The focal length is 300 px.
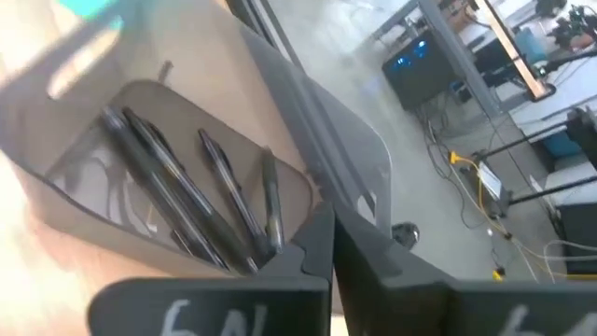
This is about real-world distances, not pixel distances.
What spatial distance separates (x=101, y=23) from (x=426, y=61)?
2768 mm

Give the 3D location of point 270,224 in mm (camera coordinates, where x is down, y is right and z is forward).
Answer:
(44, -21, 236)

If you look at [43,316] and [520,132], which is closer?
[43,316]

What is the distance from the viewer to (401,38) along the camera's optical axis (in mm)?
3008

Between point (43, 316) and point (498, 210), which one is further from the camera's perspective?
point (498, 210)

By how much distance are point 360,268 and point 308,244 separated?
13 mm

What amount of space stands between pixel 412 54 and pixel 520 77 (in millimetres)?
855

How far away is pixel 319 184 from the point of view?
28.1 cm

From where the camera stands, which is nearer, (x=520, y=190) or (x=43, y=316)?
(x=43, y=316)

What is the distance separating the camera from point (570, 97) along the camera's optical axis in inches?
118.33

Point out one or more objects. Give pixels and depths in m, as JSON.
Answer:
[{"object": "pens", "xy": [177, 191], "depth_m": 0.201}]

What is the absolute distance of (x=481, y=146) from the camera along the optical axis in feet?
10.992

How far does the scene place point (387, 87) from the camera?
2.665 meters

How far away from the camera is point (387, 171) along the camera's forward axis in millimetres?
230

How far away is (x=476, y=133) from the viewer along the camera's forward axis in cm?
330.4

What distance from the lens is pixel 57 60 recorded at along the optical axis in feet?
0.390

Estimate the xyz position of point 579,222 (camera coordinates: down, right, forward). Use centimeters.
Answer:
(67.8, 343.9, 367.0)

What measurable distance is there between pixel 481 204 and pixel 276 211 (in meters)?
3.132
